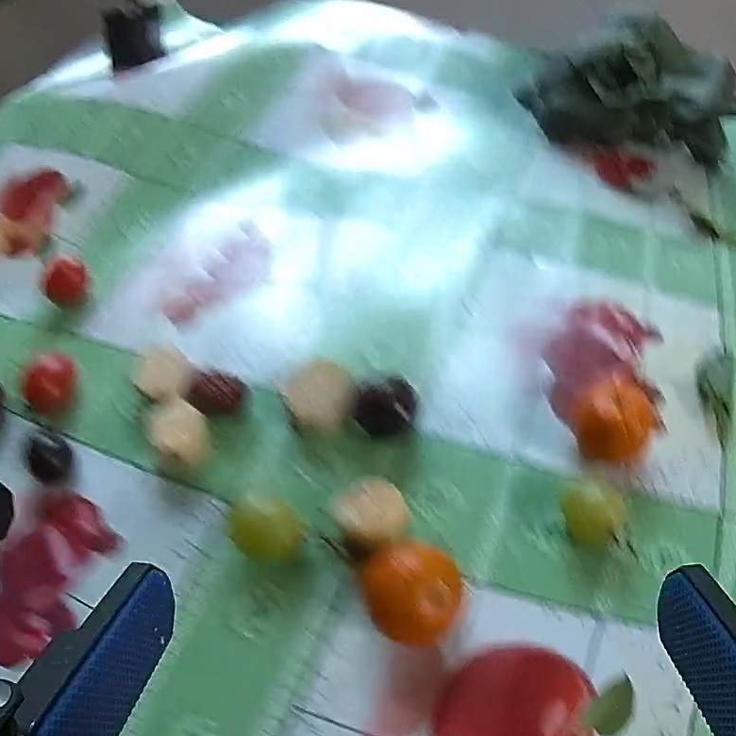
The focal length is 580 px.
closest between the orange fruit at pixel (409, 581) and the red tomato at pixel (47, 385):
The orange fruit
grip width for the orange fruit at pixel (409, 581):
3 cm
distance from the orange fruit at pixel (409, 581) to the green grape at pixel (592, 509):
8 cm
